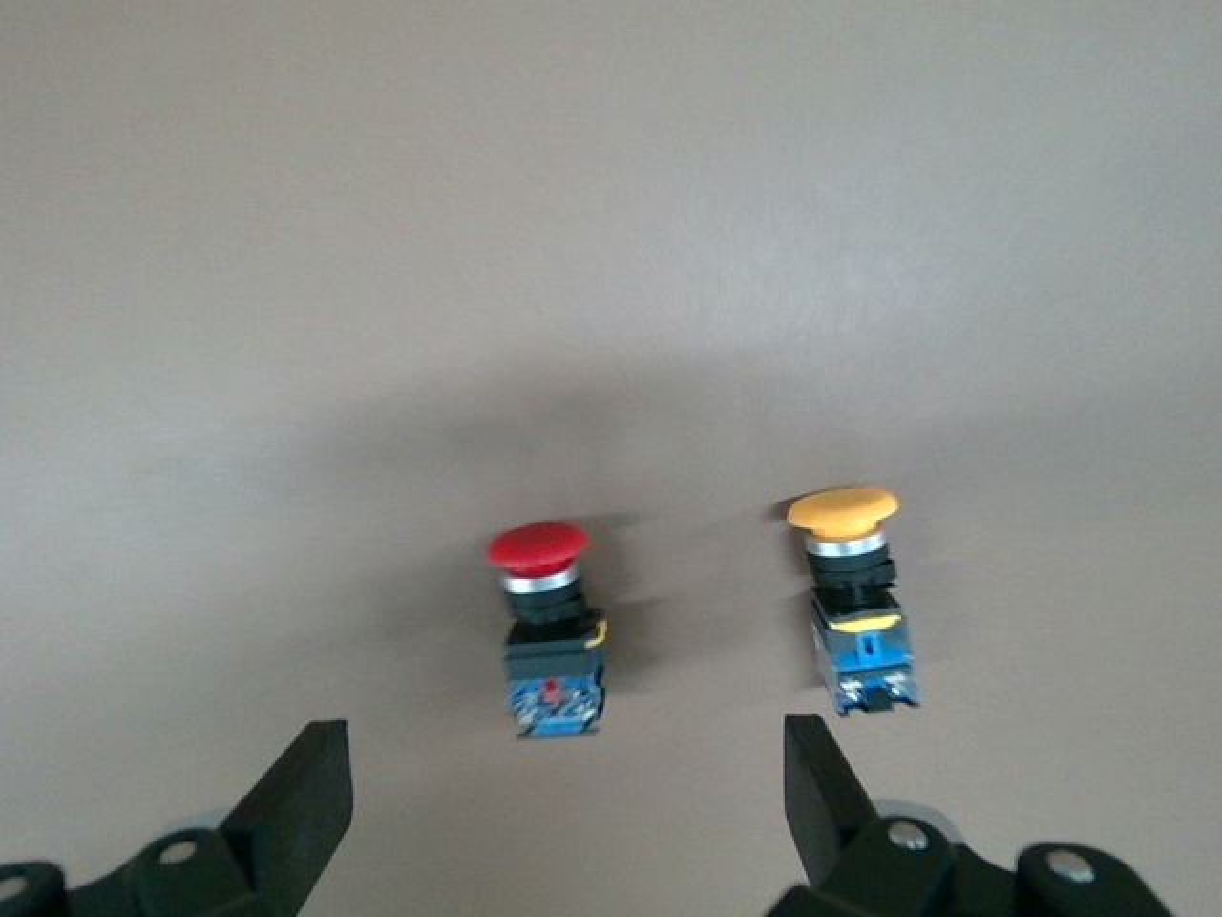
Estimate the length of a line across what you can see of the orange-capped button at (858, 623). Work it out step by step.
Actual size ≈ 8.0 cm
Edge pixels: (839, 487), (870, 709)
Size in pixels = √((870 - 839)² + (709 - 487)²) = 224 px
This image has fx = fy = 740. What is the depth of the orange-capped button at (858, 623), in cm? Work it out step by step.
Distance = focal length · actual size / size in pixels = 740 · 8.0 / 224 = 26.4 cm
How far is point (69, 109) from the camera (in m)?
0.285
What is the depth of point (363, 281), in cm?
28.7
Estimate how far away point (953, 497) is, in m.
0.282
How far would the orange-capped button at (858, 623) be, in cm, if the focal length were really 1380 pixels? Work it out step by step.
Distance = focal length · actual size / size in pixels = 1380 · 8.0 / 224 = 49.3 cm
